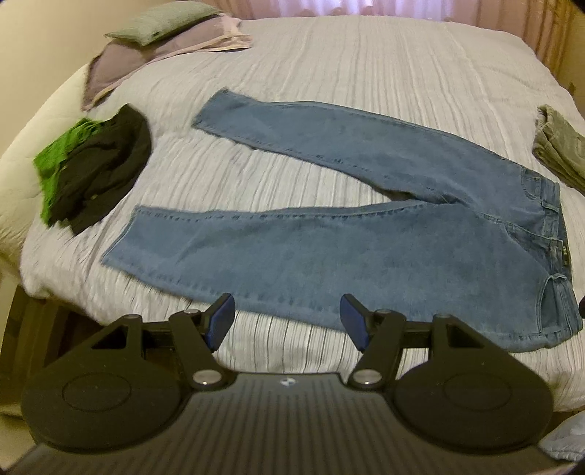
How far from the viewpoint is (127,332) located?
0.080m

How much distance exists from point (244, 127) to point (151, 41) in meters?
0.615

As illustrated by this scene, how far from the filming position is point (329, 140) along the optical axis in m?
0.529

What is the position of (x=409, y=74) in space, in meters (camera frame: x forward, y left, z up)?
(0.624, -0.341, 0.464)

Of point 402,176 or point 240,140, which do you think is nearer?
point 402,176

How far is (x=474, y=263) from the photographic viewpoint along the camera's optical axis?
333mm

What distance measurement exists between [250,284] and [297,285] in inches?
2.65

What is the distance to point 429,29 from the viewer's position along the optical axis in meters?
0.767

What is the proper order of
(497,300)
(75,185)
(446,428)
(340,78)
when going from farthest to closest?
(340,78) → (75,185) → (497,300) → (446,428)

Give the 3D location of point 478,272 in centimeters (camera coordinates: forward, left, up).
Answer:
(32.6, -27.2, -4.9)

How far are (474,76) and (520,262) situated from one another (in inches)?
24.64

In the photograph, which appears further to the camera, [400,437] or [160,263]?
[160,263]

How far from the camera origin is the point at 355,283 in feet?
1.176

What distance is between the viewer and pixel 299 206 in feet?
1.471

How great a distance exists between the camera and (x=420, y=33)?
0.754 metres

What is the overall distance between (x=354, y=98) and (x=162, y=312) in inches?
24.12

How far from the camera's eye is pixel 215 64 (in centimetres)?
76.1

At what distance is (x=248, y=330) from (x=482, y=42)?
4.151 ft

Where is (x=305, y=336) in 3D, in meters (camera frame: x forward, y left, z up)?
(0.324, -0.021, -0.119)

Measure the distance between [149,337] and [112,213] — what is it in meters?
0.586

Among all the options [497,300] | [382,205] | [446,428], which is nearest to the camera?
[446,428]

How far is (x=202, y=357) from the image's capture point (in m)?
0.069
